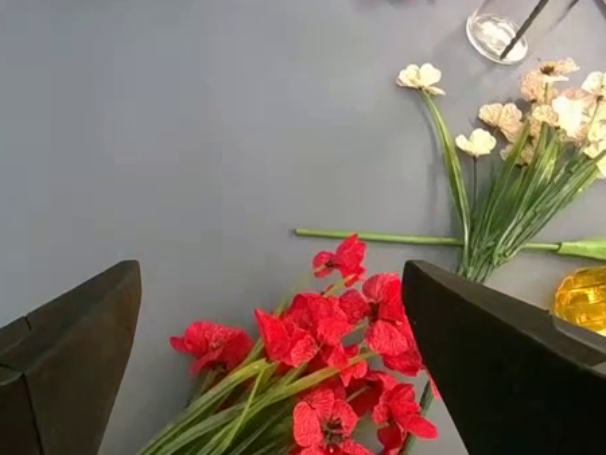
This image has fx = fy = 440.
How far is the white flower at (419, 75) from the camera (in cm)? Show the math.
Real size ≈ 2.8 cm
Edge pixels: (402, 71), (438, 80)
Size in the image = √((438 − 402)² + (80 − 71)²) = 37 px
Depth = focal length × real size / size in the image = 440 × 2.8 / 37 = 33.3 cm
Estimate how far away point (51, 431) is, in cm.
6.3
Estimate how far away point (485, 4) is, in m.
0.361
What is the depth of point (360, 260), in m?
0.223
